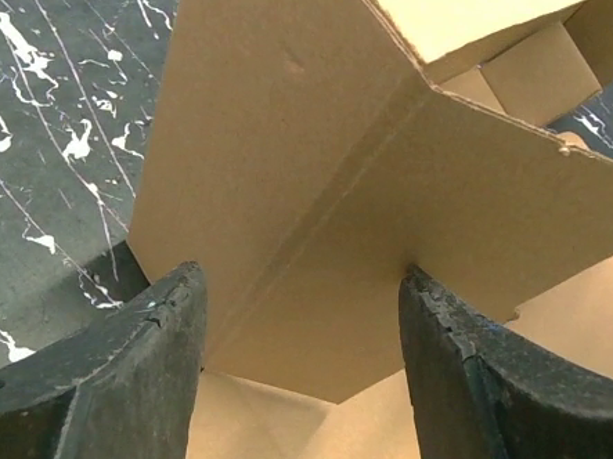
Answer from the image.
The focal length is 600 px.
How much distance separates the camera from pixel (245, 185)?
5.8 inches
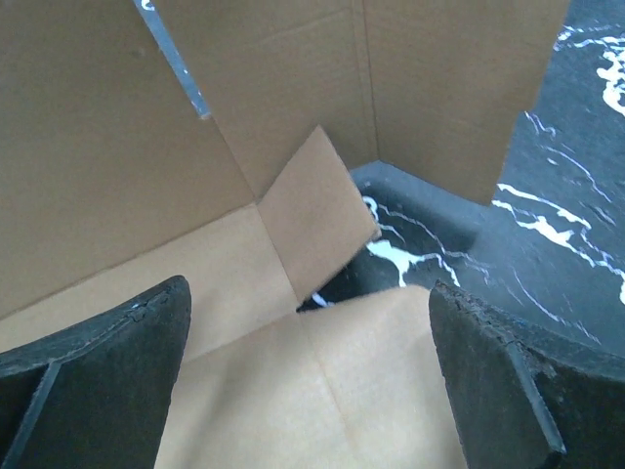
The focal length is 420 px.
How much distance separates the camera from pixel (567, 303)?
6.9 inches
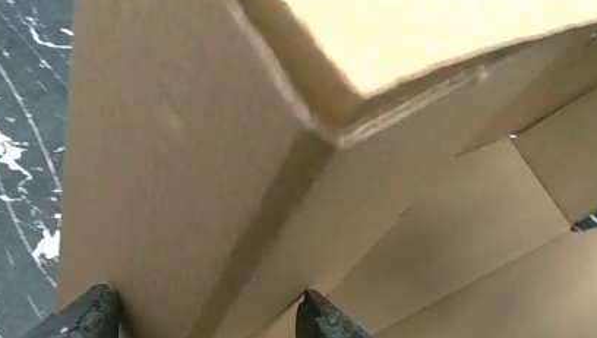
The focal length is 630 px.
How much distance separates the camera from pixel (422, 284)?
11.2 inches
